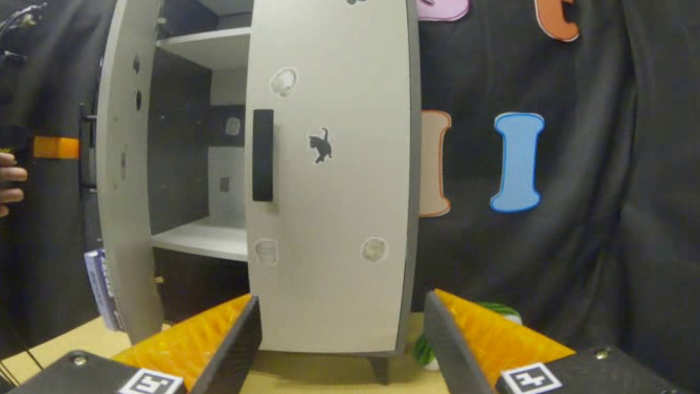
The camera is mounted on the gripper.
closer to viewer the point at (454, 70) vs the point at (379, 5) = point at (379, 5)
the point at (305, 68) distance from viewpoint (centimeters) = 48.3
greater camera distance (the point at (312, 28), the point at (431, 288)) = point at (431, 288)
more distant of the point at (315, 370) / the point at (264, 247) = point at (315, 370)
